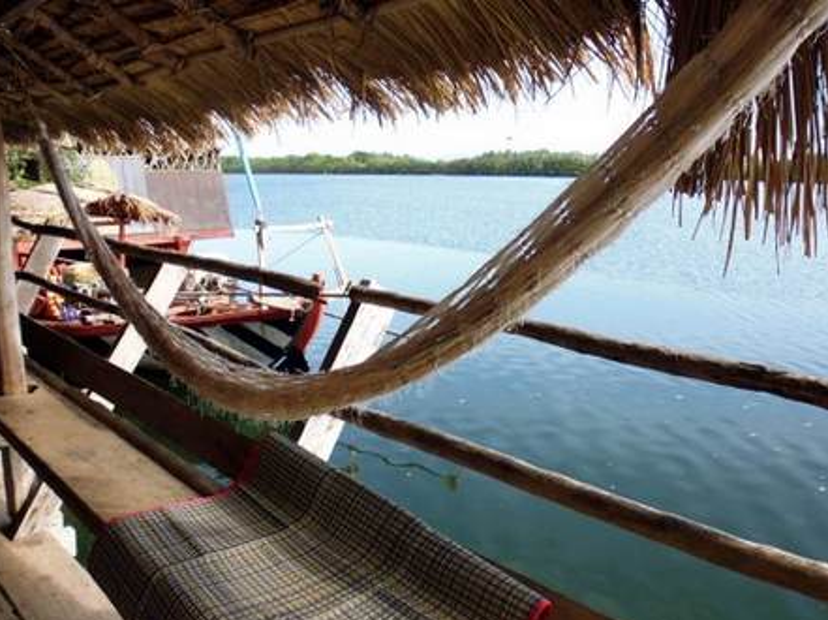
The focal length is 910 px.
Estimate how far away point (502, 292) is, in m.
2.224
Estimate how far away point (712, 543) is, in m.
2.691
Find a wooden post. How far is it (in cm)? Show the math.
Position in the image: (342, 356)
Edges: (310, 451), (374, 284)
Span in pixels = sqrt((374 - 310)^2 + (451 - 284)^2) = 179 px
Actual span: about 73.7 cm
Depth = focal length * actual span / span in pixels = 910 * 73.7 / 179 = 374.7 cm
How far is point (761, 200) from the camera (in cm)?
271.3
